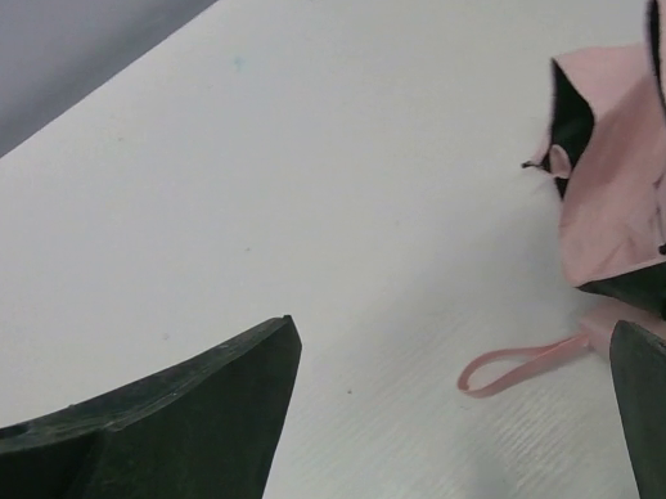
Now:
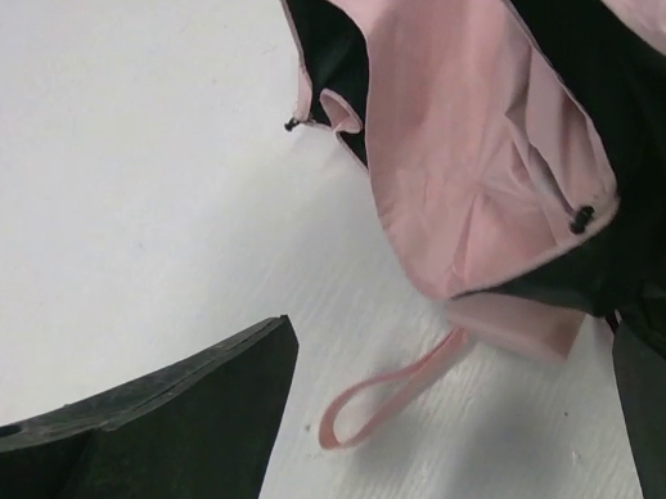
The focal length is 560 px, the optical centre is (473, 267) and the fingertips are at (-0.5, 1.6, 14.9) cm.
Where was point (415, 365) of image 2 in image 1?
[545, 351]
